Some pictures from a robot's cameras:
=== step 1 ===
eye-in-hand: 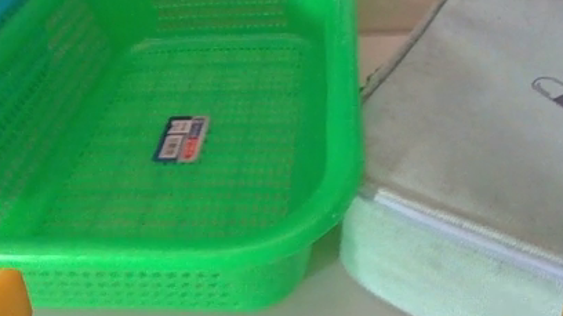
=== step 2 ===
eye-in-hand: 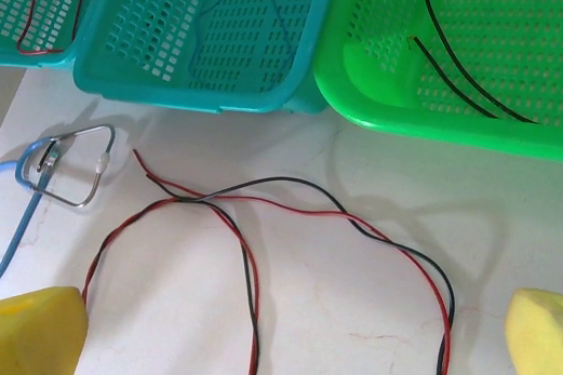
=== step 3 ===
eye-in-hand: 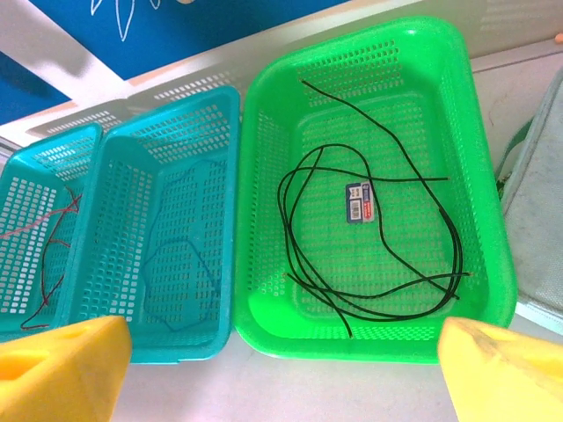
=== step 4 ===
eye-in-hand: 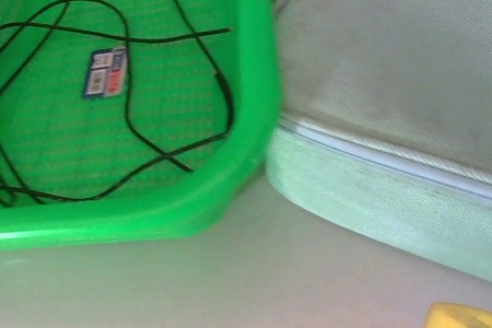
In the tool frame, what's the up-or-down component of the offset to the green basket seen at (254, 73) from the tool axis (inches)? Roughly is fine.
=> up by 1 inch
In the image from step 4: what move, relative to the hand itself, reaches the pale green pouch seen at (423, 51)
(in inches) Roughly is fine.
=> right by 4 inches, up by 1 inch, forward by 5 inches
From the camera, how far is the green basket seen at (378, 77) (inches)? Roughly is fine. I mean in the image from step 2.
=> 13 inches
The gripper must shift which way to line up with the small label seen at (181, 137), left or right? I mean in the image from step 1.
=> left
